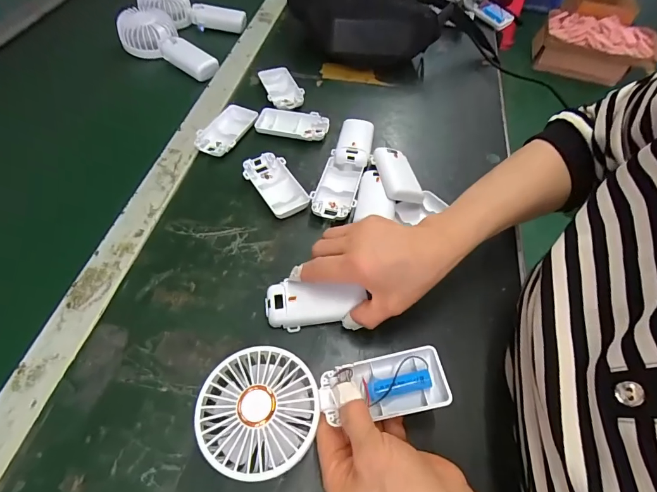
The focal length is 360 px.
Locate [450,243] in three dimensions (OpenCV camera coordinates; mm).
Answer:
(98, -2, 294)

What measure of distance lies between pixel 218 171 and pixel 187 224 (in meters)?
0.086

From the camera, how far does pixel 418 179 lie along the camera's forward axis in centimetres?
43.3

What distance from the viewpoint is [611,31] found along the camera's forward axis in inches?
79.39

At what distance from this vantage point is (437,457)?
235 mm

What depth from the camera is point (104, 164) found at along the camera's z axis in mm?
810

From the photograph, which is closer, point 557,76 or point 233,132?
point 233,132

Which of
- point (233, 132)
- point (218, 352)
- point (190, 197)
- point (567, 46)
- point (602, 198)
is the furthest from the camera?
point (567, 46)

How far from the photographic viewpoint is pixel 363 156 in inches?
17.48

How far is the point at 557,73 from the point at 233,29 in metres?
2.003

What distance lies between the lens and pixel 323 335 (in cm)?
33.3

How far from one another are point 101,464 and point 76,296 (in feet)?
0.500

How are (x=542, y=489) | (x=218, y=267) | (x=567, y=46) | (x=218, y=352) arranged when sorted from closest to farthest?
(x=542, y=489) → (x=218, y=352) → (x=218, y=267) → (x=567, y=46)

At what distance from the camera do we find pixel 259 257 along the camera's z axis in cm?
38.2

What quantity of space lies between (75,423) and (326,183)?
32.2 cm

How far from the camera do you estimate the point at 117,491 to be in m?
0.262

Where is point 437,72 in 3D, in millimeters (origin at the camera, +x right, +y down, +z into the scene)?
(191, -304, 639)

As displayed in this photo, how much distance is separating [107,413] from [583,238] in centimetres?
37.8

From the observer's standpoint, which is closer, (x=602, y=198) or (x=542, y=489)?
(x=542, y=489)

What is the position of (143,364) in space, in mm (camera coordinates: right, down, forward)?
(-159, 102, 313)

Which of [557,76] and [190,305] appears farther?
[557,76]

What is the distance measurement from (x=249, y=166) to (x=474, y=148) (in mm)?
299

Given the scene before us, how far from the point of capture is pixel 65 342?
318 millimetres
